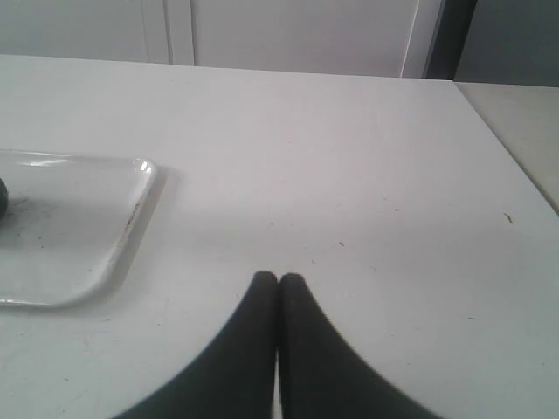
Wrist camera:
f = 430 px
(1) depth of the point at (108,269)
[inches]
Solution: 13.1 in.
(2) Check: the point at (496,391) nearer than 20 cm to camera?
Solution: No.
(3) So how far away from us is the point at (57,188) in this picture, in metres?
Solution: 0.414 m.
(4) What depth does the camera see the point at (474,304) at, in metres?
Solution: 0.319 m.
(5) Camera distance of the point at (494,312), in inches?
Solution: 12.3 in.
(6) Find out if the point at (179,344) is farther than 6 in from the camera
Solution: Yes.
